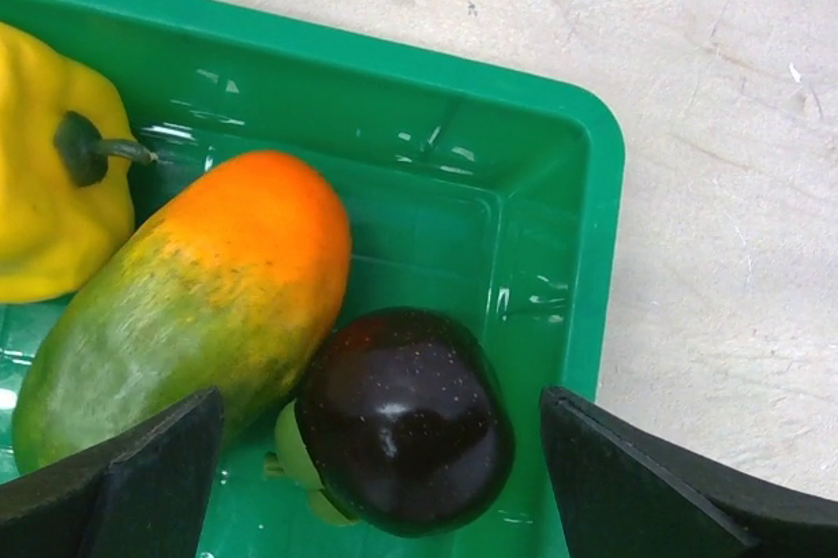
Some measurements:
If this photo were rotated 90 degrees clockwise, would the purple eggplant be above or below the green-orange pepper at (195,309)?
below

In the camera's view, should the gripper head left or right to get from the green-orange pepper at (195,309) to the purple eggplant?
right

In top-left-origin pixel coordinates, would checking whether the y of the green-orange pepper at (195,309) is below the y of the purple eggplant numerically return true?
yes

